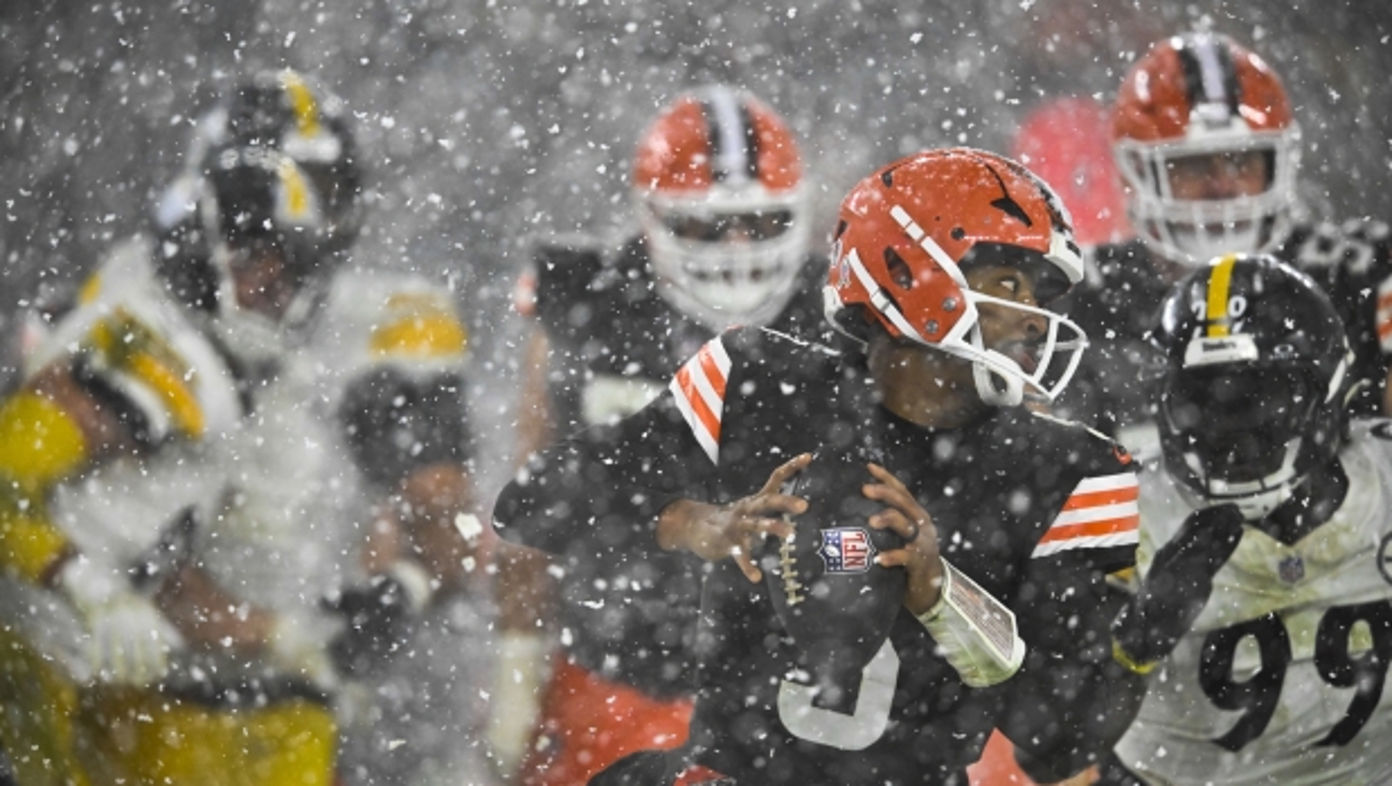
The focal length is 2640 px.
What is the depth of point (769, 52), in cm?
318.3
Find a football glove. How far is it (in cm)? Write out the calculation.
Location: (1176, 588)
Edges: (1122, 665), (1230, 505)
Apparent span = sqrt((1230 - 1122)^2 + (665 - 505)^2) = 193 px
Physical span: about 24.7 cm
Distance = focal length * physical span / apparent span = 2640 * 24.7 / 193 = 337.9 cm
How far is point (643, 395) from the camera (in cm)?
316.5
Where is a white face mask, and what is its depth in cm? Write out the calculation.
Location: (1215, 215)
Edges: (1129, 201), (1294, 188)
Apparent span = sqrt((1294 - 1129)^2 + (201 - 188)^2) = 166 px
Physical span: about 20.7 cm
Distance = focal length * physical span / apparent span = 2640 * 20.7 / 166 = 329.2 cm
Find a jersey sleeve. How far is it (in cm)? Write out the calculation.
Location: (625, 467)
Edges: (514, 541), (735, 370)
Apparent span = sqrt((735 - 514)^2 + (541 - 370)^2) = 279 px
Physical span: about 33.1 cm
Distance = focal length * physical span / apparent span = 2640 * 33.1 / 279 = 313.2 cm
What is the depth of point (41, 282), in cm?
336.0
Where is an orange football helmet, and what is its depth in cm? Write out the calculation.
Location: (933, 251)
Edges: (848, 194), (1082, 347)
Apparent span = sqrt((1082 - 848)^2 + (347 - 194)^2) = 280 px
Physical span: about 32.0 cm
Distance = focal length * physical span / apparent span = 2640 * 32.0 / 280 = 301.7 cm
